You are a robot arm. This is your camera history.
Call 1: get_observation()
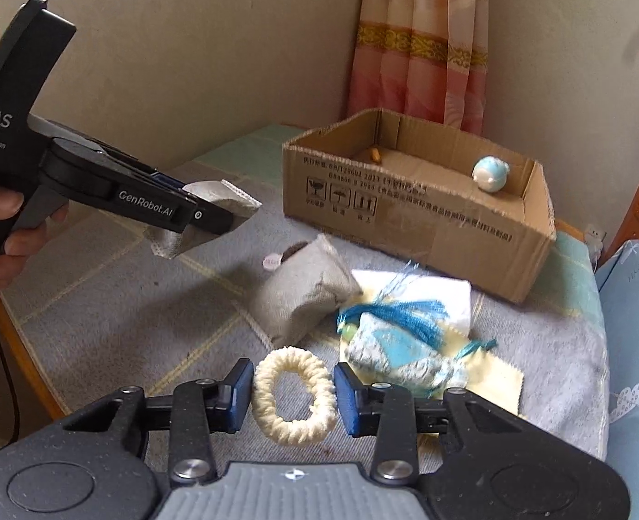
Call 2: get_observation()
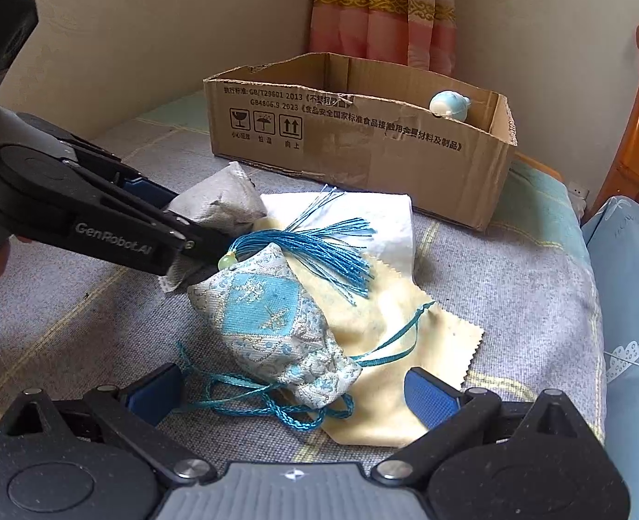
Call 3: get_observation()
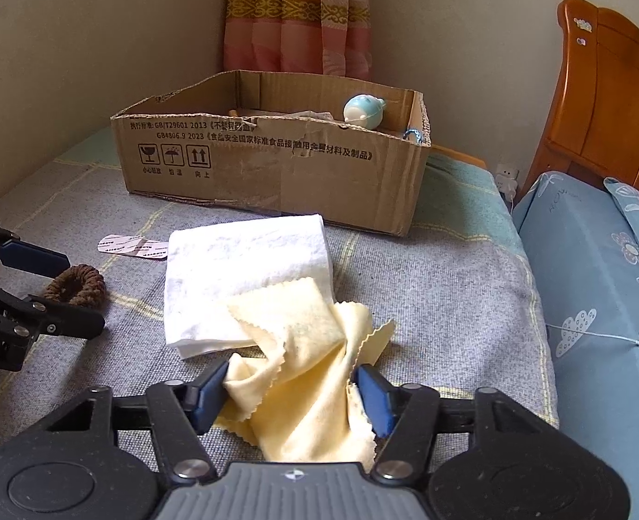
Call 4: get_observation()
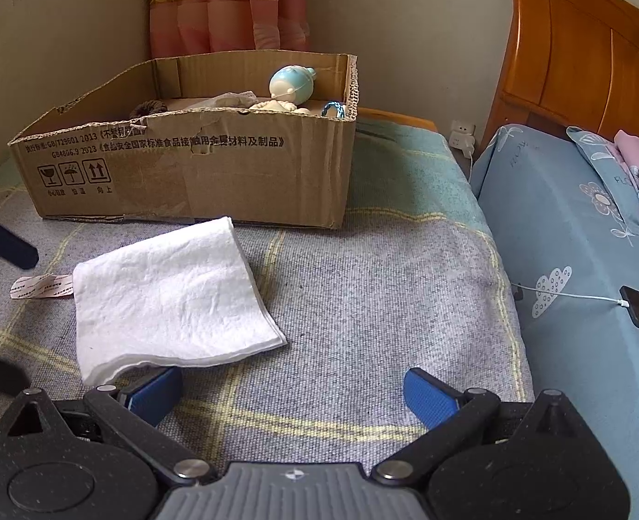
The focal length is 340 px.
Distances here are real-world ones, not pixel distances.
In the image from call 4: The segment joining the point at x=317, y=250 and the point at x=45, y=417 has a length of 6.7 inches.
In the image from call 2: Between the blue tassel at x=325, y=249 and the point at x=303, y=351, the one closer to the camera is the point at x=303, y=351.
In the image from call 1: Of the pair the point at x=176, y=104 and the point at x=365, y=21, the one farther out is the point at x=365, y=21.
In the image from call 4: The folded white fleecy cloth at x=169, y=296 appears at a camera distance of 6.2 inches.
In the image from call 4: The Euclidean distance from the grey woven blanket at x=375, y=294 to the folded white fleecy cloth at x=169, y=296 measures 4.3 inches.
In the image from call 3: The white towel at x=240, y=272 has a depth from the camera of 7.6 inches.
